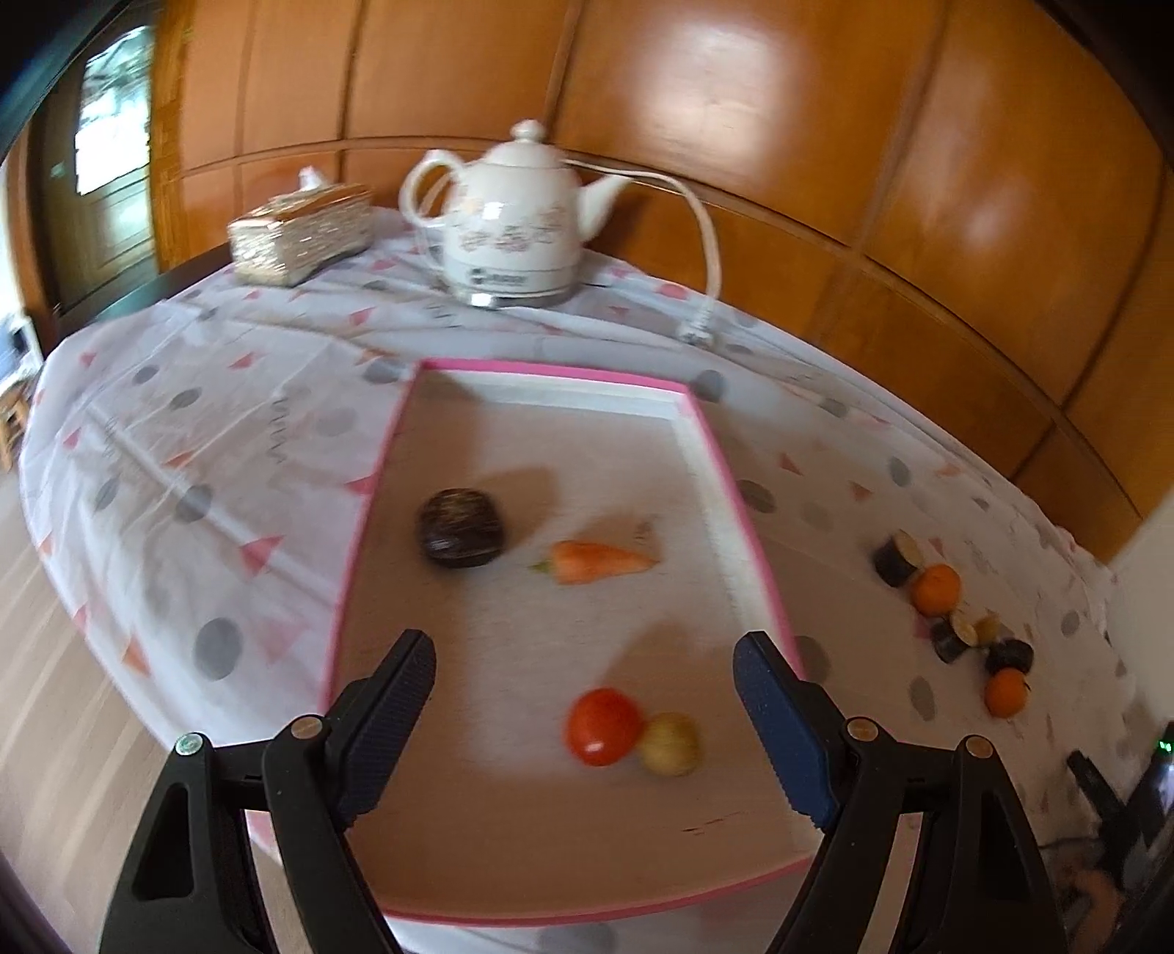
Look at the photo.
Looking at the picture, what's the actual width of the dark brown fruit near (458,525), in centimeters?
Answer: 3.9
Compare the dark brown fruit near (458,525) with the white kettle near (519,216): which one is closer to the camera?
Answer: dark brown fruit
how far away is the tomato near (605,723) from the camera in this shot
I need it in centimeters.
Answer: 14.8
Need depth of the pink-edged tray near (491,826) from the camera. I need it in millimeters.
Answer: 134
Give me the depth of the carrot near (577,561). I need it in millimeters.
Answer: 200
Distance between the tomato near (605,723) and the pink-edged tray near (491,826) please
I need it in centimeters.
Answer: 6.0
